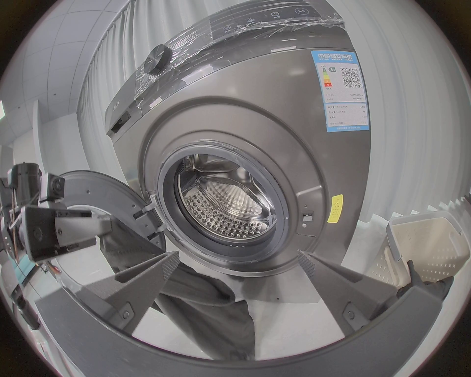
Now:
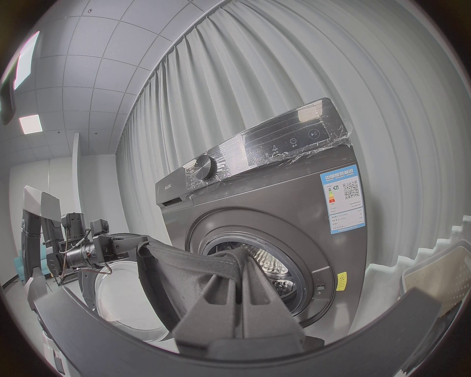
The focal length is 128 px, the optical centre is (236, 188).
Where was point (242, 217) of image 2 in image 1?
[202, 115]
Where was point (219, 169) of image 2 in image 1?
[175, 57]
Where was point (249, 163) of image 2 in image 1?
[214, 38]
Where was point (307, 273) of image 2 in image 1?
[290, 195]
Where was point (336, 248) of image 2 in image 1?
[333, 156]
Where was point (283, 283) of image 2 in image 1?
[257, 225]
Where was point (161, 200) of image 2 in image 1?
[110, 125]
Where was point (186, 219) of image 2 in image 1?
[137, 139]
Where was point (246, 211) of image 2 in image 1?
[208, 105]
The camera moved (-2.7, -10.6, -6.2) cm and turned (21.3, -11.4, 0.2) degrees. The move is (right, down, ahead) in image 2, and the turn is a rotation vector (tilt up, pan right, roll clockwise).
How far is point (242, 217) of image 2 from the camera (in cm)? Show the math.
In image 1: (202, 115)
Lens distortion: too large to triangulate
Estimated depth ≈ 28.3 cm
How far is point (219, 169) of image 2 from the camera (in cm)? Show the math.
In image 1: (175, 57)
Lens distortion: too large to triangulate
Estimated depth ≈ 28.0 cm
